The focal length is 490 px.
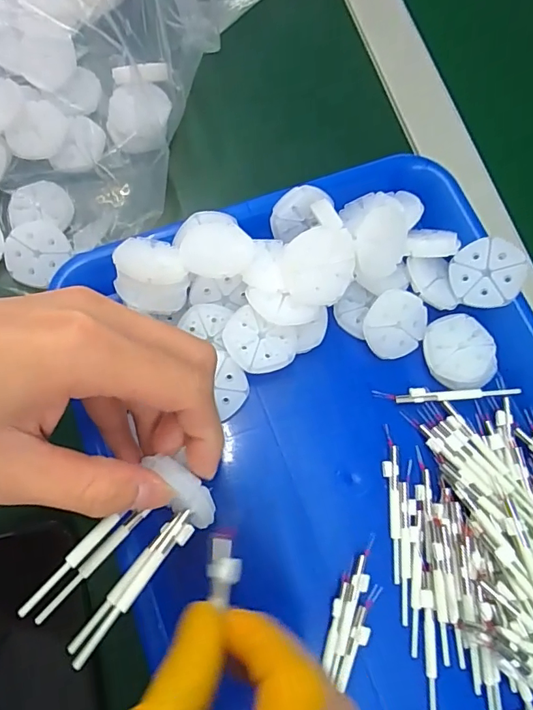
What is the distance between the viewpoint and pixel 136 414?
0.21 m

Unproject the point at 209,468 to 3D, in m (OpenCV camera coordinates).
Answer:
(-0.023, 0.045, 0.195)

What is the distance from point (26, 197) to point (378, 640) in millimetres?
314

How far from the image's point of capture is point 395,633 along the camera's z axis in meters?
0.25

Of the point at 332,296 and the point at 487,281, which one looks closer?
the point at 332,296

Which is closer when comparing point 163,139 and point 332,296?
point 332,296

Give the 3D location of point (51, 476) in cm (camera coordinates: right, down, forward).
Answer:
(-7.7, 4.3, 16.9)

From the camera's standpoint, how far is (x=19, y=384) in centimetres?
15.6

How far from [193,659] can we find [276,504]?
0.10m

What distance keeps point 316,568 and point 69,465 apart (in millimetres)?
144

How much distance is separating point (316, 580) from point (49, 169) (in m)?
0.28

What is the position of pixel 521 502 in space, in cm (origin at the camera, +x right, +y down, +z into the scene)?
(12.9, 7.5, 26.2)

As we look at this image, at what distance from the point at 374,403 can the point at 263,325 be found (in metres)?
0.08

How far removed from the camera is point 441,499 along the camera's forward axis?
268mm

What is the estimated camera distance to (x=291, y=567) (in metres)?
0.26

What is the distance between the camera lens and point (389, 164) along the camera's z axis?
0.30 metres

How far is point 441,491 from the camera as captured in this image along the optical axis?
0.27 meters

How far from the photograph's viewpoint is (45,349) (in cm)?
15.5

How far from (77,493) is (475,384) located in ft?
0.72

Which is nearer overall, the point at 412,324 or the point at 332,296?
the point at 332,296

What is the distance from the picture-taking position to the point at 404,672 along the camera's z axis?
0.25 meters
